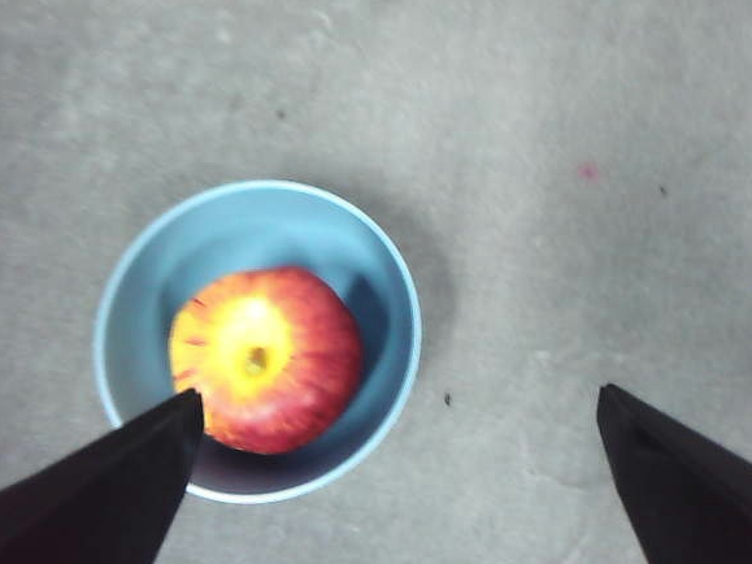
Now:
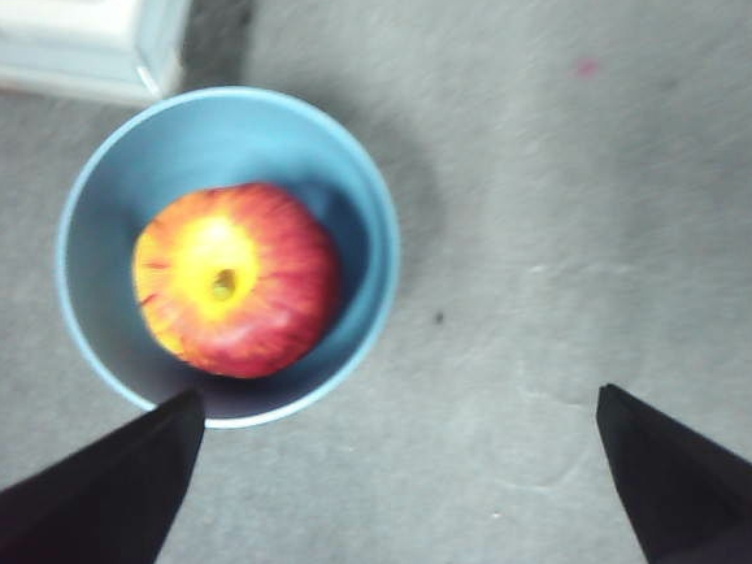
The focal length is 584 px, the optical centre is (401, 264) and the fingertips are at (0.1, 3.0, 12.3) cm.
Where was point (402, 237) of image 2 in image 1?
[421, 321]
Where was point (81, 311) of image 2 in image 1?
[114, 384]
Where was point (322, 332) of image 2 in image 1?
[341, 410]
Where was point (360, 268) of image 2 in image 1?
[378, 349]
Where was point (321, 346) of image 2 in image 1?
[338, 424]
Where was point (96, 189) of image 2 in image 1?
[138, 268]
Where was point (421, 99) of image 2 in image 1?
[437, 194]
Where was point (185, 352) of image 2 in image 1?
[213, 427]
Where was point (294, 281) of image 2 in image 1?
[323, 361]
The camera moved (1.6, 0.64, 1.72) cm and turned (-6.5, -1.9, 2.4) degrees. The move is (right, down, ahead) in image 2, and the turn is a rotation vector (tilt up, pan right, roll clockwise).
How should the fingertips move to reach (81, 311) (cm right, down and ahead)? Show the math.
In image 1: (114, 384)
Lens distortion: small
Corrected for the turn = (114, 384) rotated by (6.5, 1.9, -2.4) degrees = (146, 326)
Parallax in x = 146 - 81 = 65 px
Pixels from centre = 146 - 401 = -255 px
Depth = (focal length × move right - pixels from centre × move ahead) / parallax = (584 × 1.6 - (-255) × 1.72) / 65 = (934.4 - (-438.6)) / 65 = 1373 / 65 = 21.1 cm
Right of the camera = (x - centre x) × depth / focal length = (81 - 401) × 21.1 / 584 = -11.6 cm
Down from the camera = (y - centre y) × depth / focal length = (311 - 264) × 21.1 / 584 = 1.7 cm
Offset = (right, down, depth) - fingertips = (-11.6, 1.7, 21.1) - (0.1, 3.0, 12.3) = (-11.7, -1.3, 8.8) cm
If I closed now, would that point be between the fingertips? no
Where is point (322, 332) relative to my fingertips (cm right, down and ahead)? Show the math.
In image 1: (341, 410)
Lens distortion: small
Corrected for the turn = (341, 410) rotated by (6.5, 1.9, -2.4) degrees = (366, 343)
Parallax in x = 366 - 322 = 44 px
Pixels from centre = 366 - 401 = -35 px
Depth = (focal length × move right - pixels from centre × move ahead) / parallax = (584 × 1.6 - (-35) × 1.72) / 44 = (934.4 - (-60.2)) / 44 = 994.6 / 44 = 22.6 cm
Right of the camera = (x - centre x) × depth / focal length = (322 - 401) × 22.6 / 584 = -3.1 cm
Down from the camera = (y - centre y) × depth / focal length = (332 - 264) × 22.6 / 584 = 2.6 cm
Offset = (right, down, depth) - fingertips = (-3.1, 2.6, 22.6) - (0.1, 3.0, 12.3) = (-3.2, -0.4, 10.3) cm
If I closed now, would that point be between the fingertips? no
